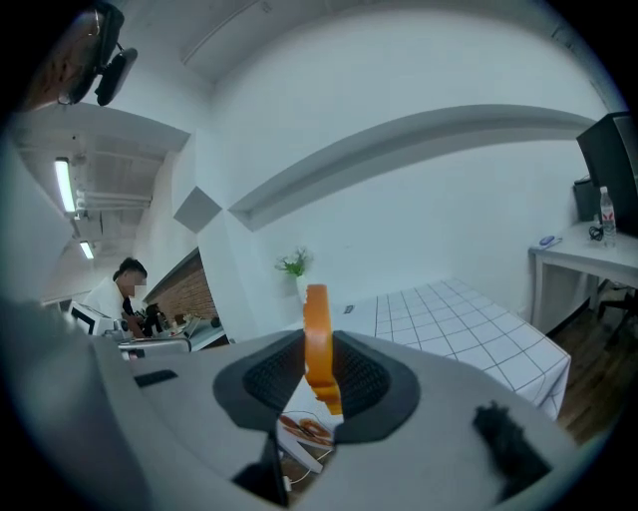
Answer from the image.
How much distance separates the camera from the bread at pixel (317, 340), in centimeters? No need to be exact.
Close to 10cm.
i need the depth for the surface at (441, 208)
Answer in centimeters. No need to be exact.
Approximately 58cm.
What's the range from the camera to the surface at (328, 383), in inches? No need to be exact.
Approximately 4in.
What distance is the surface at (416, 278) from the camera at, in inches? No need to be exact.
Roughly 26in.
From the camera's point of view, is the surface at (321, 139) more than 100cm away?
no
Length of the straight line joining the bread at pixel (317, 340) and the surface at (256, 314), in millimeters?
About 849mm, straight-line.
